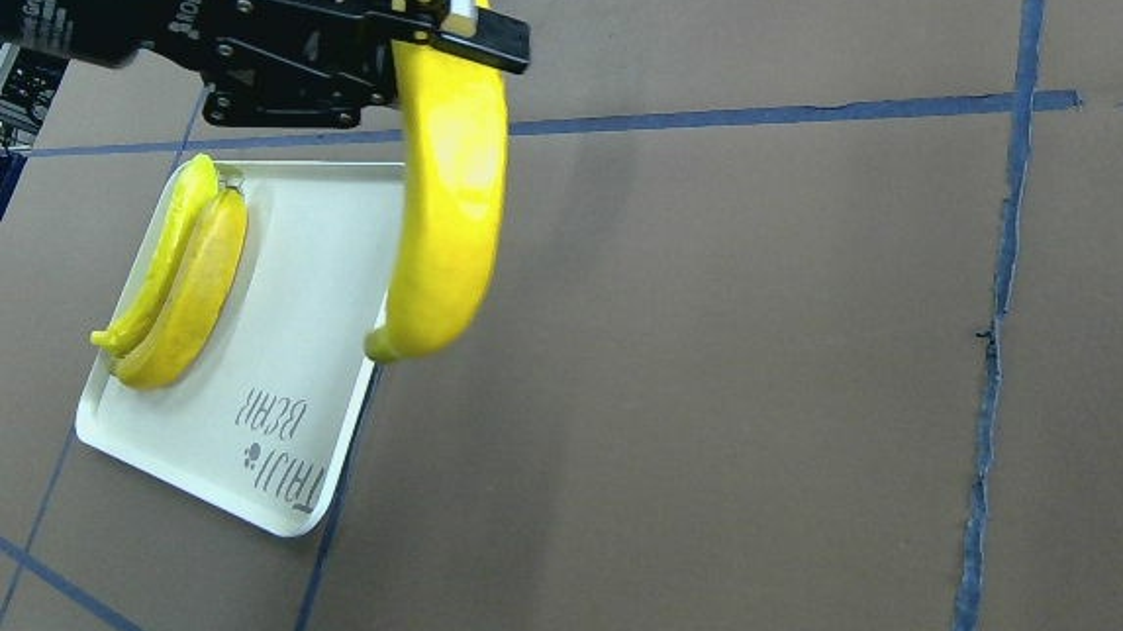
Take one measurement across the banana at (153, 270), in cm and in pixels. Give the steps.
True size: about 18.3 cm
Edges: (109, 351), (213, 162)
Size in the image = sqrt((213 - 109)^2 + (351 - 162)^2) = 216 px
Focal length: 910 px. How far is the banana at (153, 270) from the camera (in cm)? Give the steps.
Depth = focal length * true size / size in the image = 910 * 18.3 / 216 = 77.1 cm
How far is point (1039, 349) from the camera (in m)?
0.381
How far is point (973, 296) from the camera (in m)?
0.405
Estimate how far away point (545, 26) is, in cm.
64.9
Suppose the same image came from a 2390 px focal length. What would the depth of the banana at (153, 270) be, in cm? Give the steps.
Depth = focal length * true size / size in the image = 2390 * 18.3 / 216 = 202.5 cm
